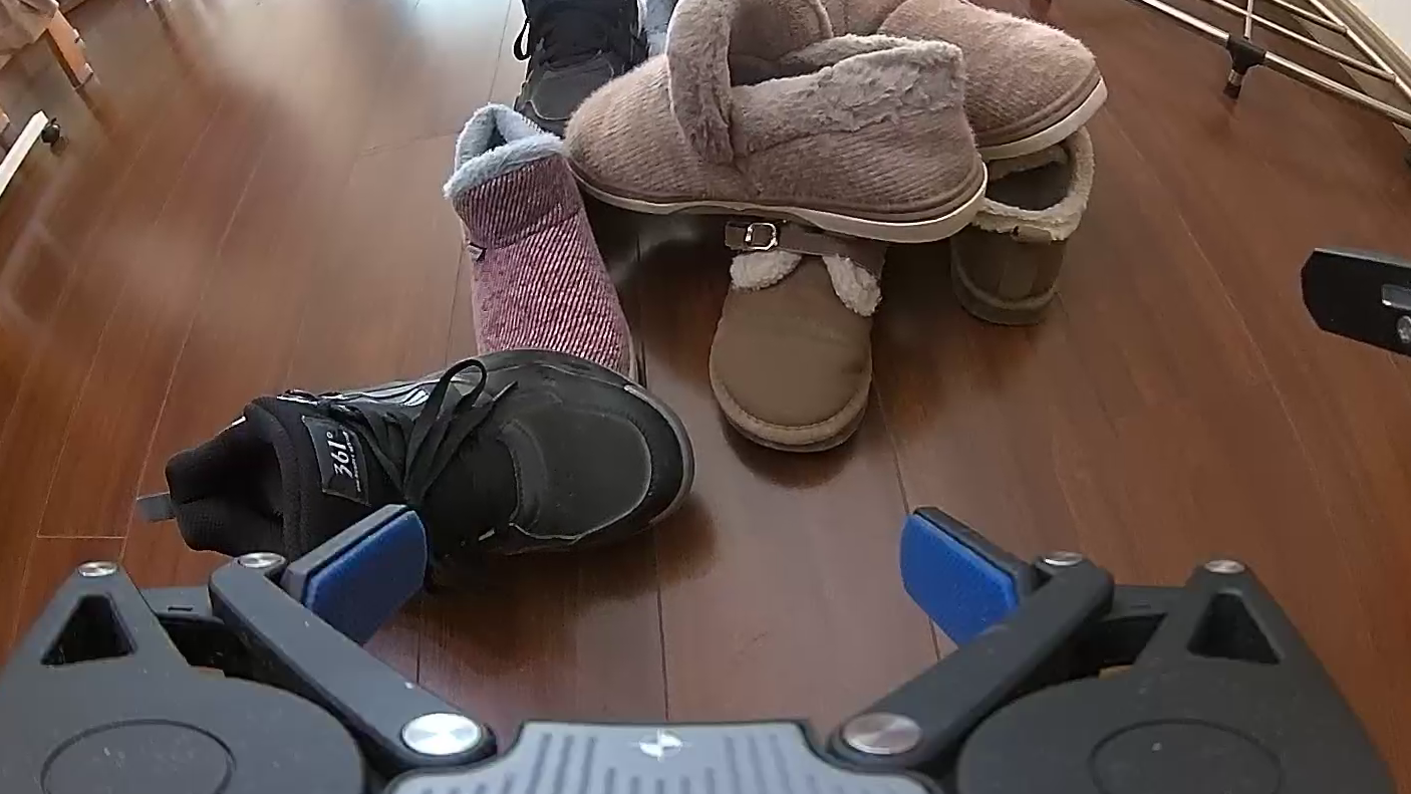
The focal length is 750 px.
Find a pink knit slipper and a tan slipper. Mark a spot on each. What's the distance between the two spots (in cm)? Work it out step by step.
Pink knit slipper: pixel (544, 289), depth ≈ 44.7 cm
Tan slipper: pixel (790, 357), depth ≈ 42.1 cm
Offset across the image ≈ 14.8 cm
Depth offset = 44.7 - 42.1 = 2.6 cm
Straight-line distance = √(offset across the image² + depth offset²) = √(14.8² + 2.6²) = 15.0 cm
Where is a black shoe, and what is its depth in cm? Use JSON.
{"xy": [577, 40], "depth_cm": 57.6}
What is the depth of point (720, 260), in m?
0.541
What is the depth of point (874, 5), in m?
0.447
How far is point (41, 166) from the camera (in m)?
0.927
